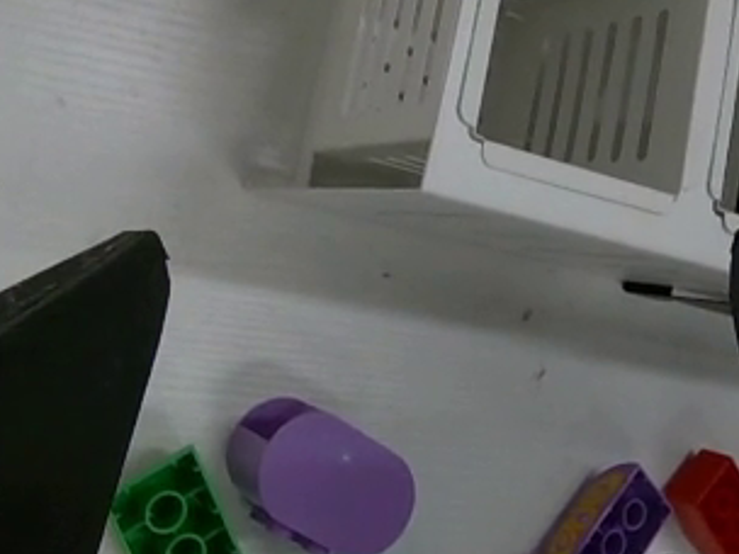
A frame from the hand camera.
Operator: To check whether a tray fits between them, you run a ruler from the purple lego at <317, 479> toward the green lego at <166, 516>. Which way in the picture does it point, left or right?
Robot: left
Operator: To swap the purple lego at <317, 479> and the green lego at <166, 516>, which way should someone at the camera slide the green lego at <166, 516>, right or left?
Robot: right
